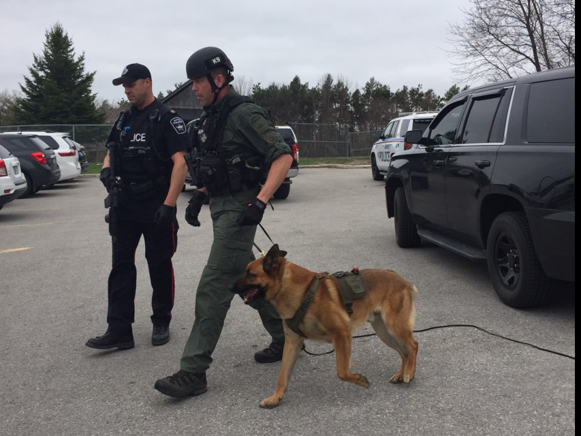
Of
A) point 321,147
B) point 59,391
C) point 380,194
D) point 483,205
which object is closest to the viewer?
point 59,391

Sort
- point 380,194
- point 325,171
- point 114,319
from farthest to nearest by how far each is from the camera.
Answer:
point 325,171, point 380,194, point 114,319

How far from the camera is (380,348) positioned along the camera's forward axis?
394cm

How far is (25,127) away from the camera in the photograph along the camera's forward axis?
2793cm

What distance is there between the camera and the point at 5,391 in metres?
3.50

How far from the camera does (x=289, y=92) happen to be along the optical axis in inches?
1526

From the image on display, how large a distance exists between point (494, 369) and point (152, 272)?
2.52 metres

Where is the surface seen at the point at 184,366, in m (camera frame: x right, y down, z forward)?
(-0.62, 0.87, 3.30)

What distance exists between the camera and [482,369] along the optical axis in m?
3.49

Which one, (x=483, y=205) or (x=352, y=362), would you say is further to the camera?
(x=483, y=205)

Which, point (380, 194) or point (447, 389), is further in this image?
point (380, 194)

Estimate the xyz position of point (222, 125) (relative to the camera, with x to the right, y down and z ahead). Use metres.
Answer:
(-0.43, -0.58, 3.55)

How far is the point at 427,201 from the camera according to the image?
243 inches

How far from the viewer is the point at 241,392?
3.34 metres

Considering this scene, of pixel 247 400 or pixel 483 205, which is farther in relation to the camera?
pixel 483 205

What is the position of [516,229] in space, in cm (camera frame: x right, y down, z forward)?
(177, 9, 445)

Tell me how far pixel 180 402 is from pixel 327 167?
2375 cm

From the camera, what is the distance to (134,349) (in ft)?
13.8

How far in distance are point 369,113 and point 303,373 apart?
3562 cm

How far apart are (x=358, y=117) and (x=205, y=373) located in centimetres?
3653

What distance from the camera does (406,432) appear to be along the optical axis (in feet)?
9.11

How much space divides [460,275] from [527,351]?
218 centimetres

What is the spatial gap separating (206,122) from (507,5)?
834 inches
